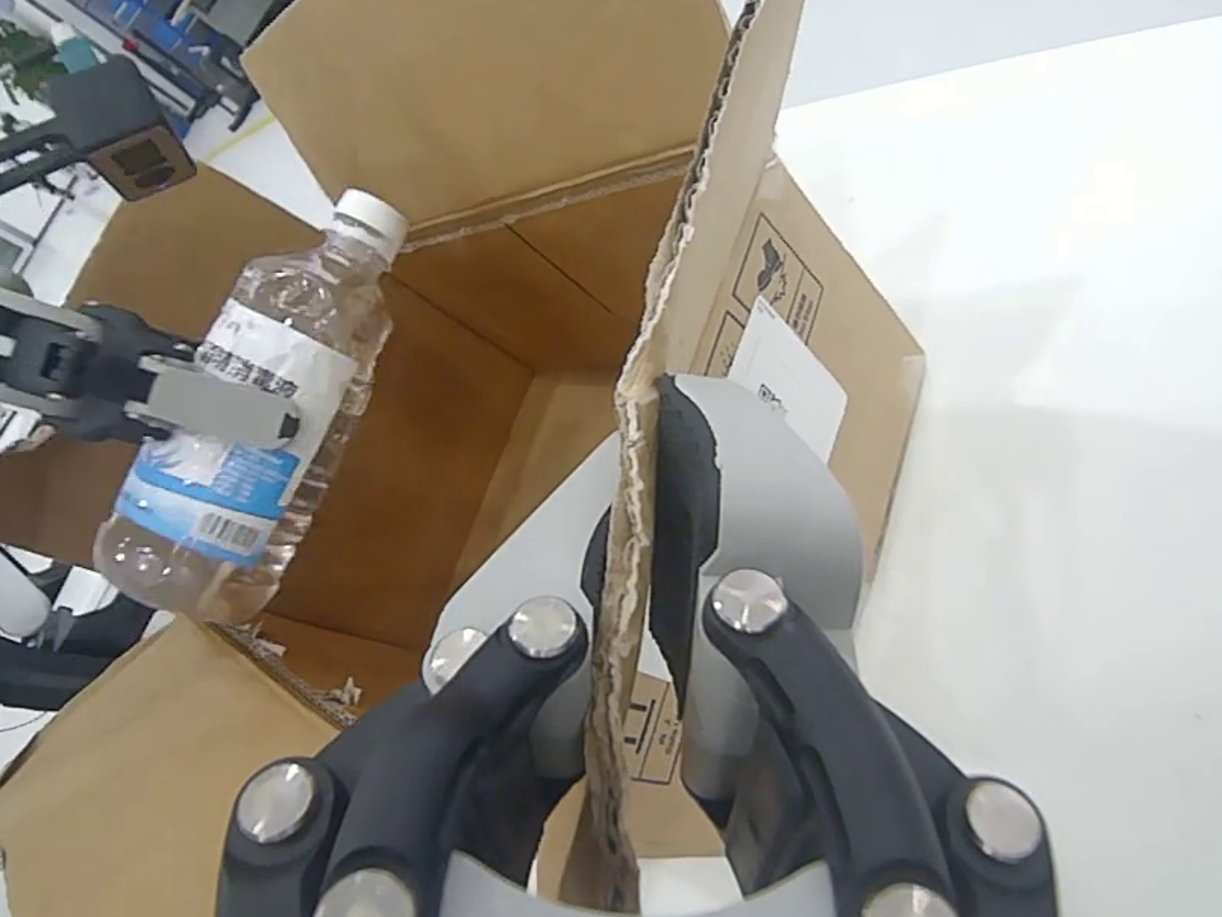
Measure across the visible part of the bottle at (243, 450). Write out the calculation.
Real size ≈ 18.1 cm
Edges: (163, 609), (372, 197)
Size in pixels = √((372 - 163)² + (609 - 197)²) = 462 px
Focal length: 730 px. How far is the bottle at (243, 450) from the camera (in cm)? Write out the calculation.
Depth = focal length × real size / size in pixels = 730 × 18.1 / 462 = 28.6 cm
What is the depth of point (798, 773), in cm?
7.2
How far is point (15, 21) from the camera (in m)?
4.01
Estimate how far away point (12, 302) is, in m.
0.24
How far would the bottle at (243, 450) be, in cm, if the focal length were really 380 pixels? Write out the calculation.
Depth = focal length × real size / size in pixels = 380 × 18.1 / 462 = 14.9 cm
